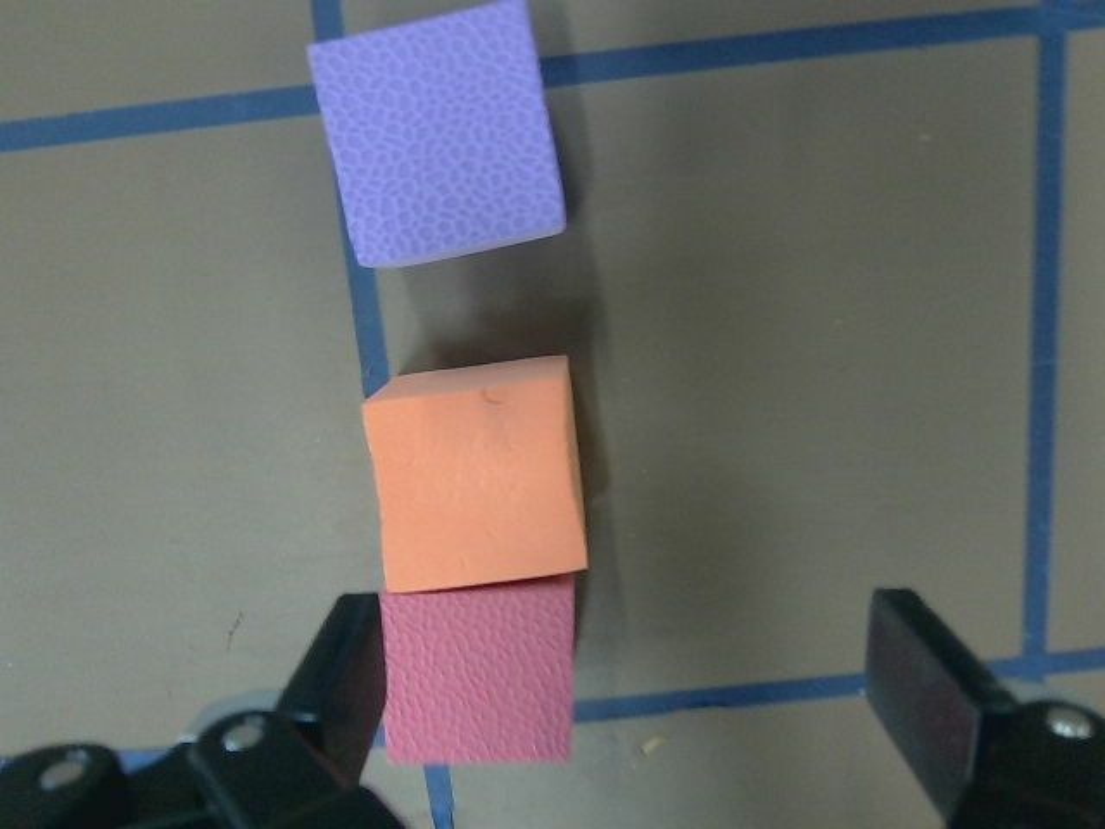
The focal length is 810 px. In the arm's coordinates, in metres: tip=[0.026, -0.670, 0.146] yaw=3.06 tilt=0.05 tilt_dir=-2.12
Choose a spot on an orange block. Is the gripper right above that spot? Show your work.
Orange block: pixel (473, 444)
Where the gripper would land: (598, 455)
Offset right in the picture ≈ -0.039 m
Offset up in the picture ≈ 0.017 m
Picture right, in the arm's axes = (cos(yaw), sin(yaw)) = (cos(3.06), sin(3.06)) = (-0.997, 0.082)
Picture up, in the arm's axes = (-sin(yaw), cos(yaw)) = (-0.082, -0.997)
Move = offset right × picture right + offset up × picture up = -0.039 × (-0.997, 0.082) + 0.017 × (-0.082, -0.997) = (0.037, -0.020) m
Target = tip + move = (0.026, -0.670) + (0.037, -0.020) = (0.063, -0.690) m
Length of the move = √(0.037² + (-0.020)²) = 0.042 m
Lined up (within 0.02 m)? 0.042 ≥ 0.02, so no
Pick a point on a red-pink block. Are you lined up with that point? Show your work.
Red-pink block: pixel (477, 655)
Where the gripper would land: (598, 455)
Offset right in the picture ≈ -0.040 m
Offset up in the picture ≈ -0.050 m
Picture right, in the arm's axes = (cos(yaw), sin(yaw)) = (cos(3.06), sin(3.06)) = (-0.997, 0.082)
Picture up, in the arm's axes = (-sin(yaw), cos(yaw)) = (-0.082, -0.997)
Move = offset right × picture right + offset up × picture up = -0.040 × (-0.997, 0.082) + (-0.050) × (-0.082, -0.997) = (0.044, 0.047) m
Target = tip + move = (0.026, -0.670) + (0.044, 0.047) = (0.070, -0.623) m
Length of the move = √(0.044² + 0.047²) = 0.064 m
Lined up (within 0.02 m)? 0.064 ≥ 0.02, so no
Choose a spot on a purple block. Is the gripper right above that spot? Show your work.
Purple block: pixel (435, 116)
Where the gripper would land: (598, 455)
Offset right in the picture ≈ -0.045 m
Offset up in the picture ≈ 0.107 m
Picture right, in the arm's axes = (cos(yaw), sin(yaw)) = (cos(3.06), sin(3.06)) = (-0.997, 0.082)
Picture up, in the arm's axes = (-sin(yaw), cos(yaw)) = (-0.082, -0.997)
Move = offset right × picture right + offset up × picture up = -0.045 × (-0.997, 0.082) + 0.107 × (-0.082, -0.997) = (0.036, -0.110) m
Target = tip + move = (0.026, -0.670) + (0.036, -0.110) = (0.062, -0.780) m
Length of the move = √(0.036² + (-0.110)²) = 0.116 m
Lined up (within 0.02 m)? 0.116 ≥ 0.02, so no
